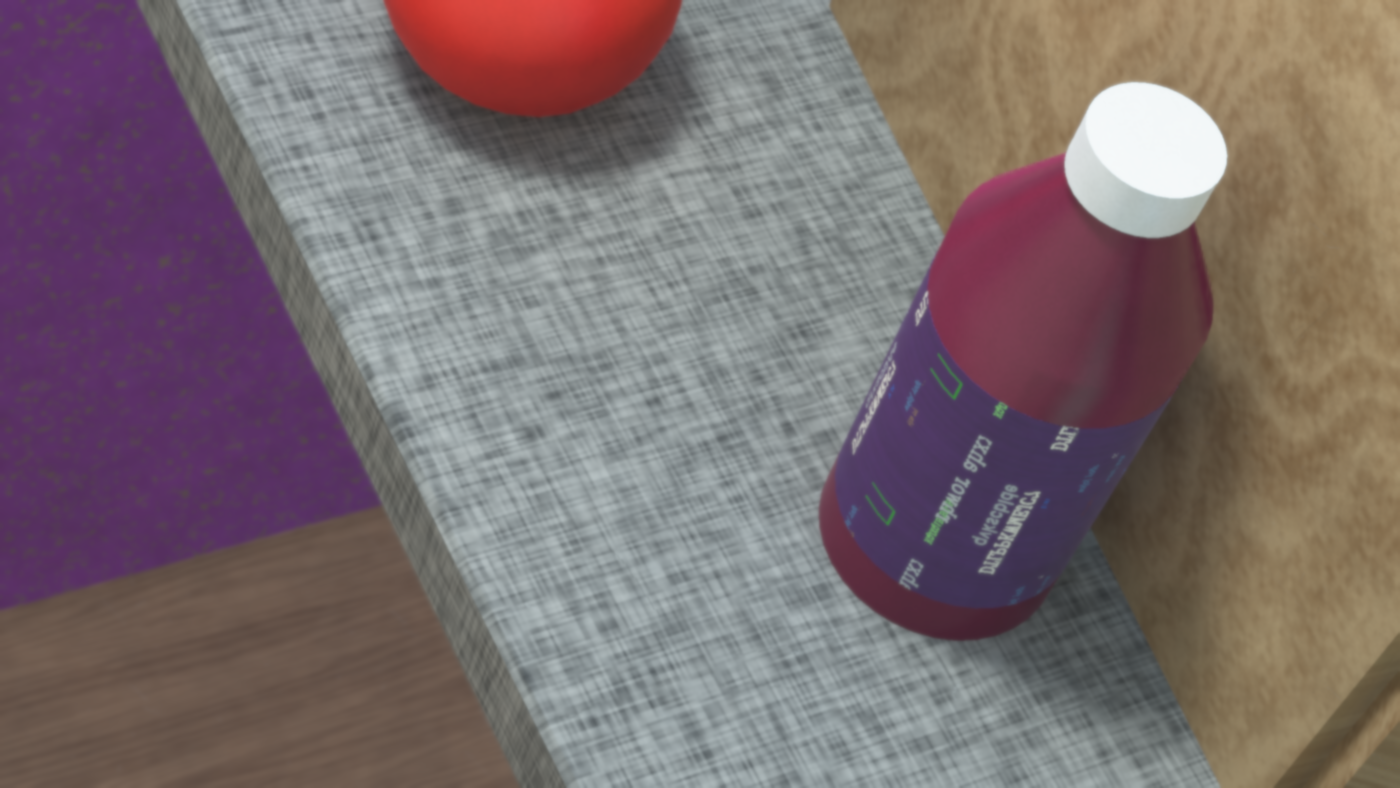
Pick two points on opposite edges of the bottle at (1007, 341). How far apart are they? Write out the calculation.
Physical span ≈ 5.9 cm
Edges: (919, 287), (1151, 429)
Span in the image = sqrt((1151 - 919)^2 + (429 - 287)^2) = 272 px
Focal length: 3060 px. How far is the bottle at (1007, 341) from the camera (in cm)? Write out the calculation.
Depth = focal length * physical span / span in the image = 3060 * 5.9 / 272 = 66.4 cm
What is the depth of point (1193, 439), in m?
0.699
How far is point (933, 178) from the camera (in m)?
0.793
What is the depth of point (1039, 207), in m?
0.633
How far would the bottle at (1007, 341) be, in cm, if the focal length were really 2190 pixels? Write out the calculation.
Depth = focal length * physical span / span in the image = 2190 * 5.9 / 272 = 47.5 cm
